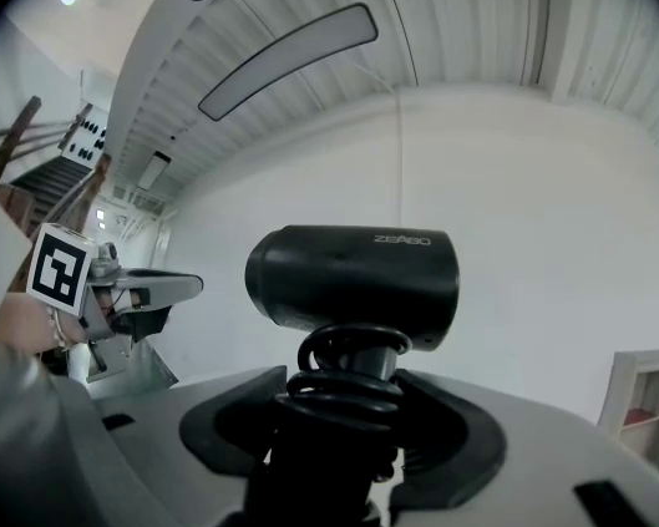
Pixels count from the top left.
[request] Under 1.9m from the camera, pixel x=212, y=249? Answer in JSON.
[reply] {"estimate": true}
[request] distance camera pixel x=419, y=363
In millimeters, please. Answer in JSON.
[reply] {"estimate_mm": 600}
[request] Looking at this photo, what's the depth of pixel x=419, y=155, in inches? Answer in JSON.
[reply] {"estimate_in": 32.2}
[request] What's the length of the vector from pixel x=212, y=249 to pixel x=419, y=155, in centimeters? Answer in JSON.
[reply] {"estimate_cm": 165.1}
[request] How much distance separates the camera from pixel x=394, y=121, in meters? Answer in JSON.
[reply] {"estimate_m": 0.948}
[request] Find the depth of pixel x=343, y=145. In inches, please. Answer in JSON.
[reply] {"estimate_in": 42.4}
